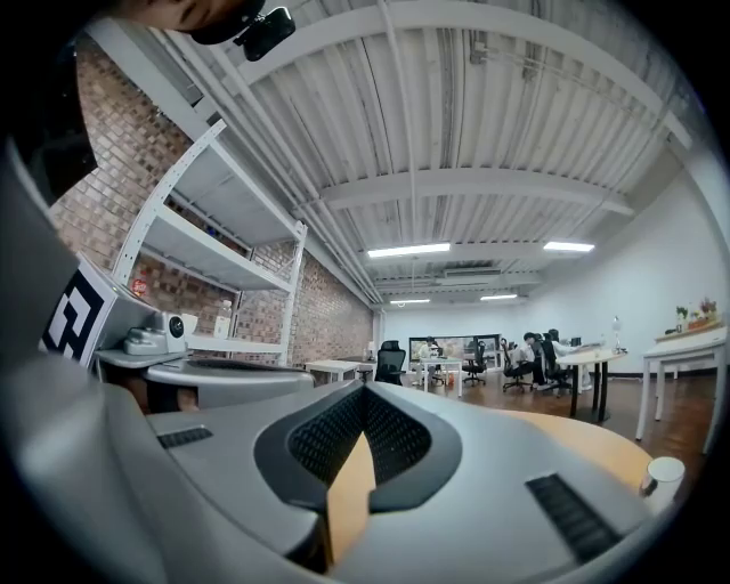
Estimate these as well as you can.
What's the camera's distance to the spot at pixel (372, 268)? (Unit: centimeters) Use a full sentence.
Looking through the camera, the spot at pixel (372, 268) is about 407.6 cm away.
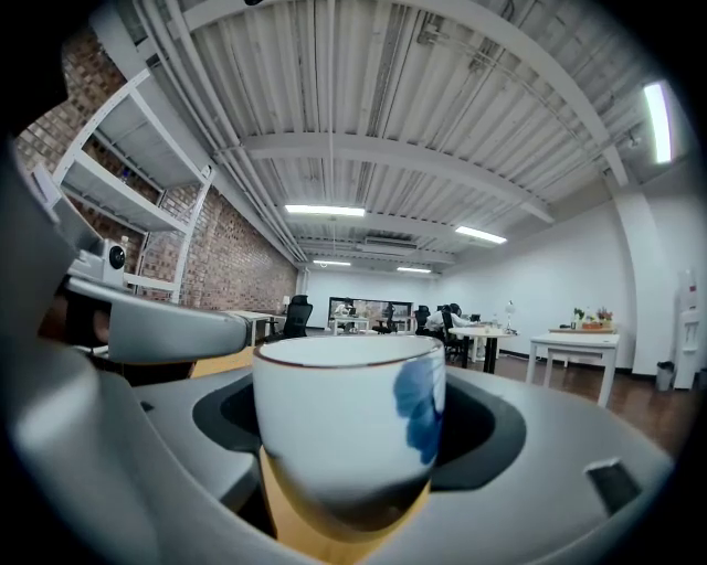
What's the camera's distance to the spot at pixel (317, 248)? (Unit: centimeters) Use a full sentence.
Looking through the camera, the spot at pixel (317, 248) is about 447.5 cm away.
